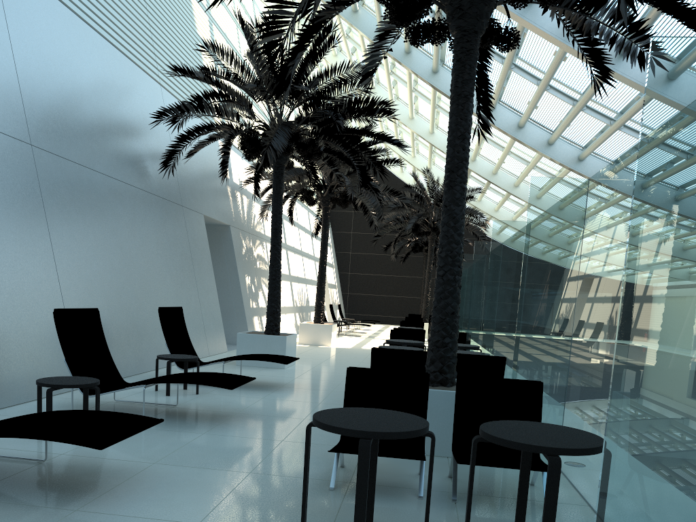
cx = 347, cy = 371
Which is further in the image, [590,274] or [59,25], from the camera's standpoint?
[59,25]

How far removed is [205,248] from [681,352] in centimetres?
1246

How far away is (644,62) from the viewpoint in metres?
6.91

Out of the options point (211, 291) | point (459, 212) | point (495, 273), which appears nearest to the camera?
point (459, 212)

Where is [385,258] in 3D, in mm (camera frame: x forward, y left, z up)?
(36035, -2253, 6851)

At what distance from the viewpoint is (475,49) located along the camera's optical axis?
5.77 meters

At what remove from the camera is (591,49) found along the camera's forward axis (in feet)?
22.7

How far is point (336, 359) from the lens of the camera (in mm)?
14167

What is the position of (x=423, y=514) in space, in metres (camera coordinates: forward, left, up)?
(4.13, -0.52, -1.00)

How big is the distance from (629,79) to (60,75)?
9.53 meters

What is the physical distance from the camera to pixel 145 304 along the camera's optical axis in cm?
1038

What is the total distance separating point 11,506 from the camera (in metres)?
3.81

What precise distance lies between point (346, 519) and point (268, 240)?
17057 millimetres

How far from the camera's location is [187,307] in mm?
12224

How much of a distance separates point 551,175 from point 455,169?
1558cm

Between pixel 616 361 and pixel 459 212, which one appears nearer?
pixel 616 361

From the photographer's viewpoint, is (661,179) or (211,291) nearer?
(661,179)

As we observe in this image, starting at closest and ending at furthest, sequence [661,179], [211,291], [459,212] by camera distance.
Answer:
[661,179] → [459,212] → [211,291]

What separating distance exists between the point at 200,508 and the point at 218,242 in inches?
515

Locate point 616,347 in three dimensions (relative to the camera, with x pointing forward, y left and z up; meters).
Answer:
(2.69, -1.22, 0.11)

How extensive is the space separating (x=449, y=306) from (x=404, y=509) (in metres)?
2.51

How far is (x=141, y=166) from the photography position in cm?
1104

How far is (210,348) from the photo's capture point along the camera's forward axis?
13194mm
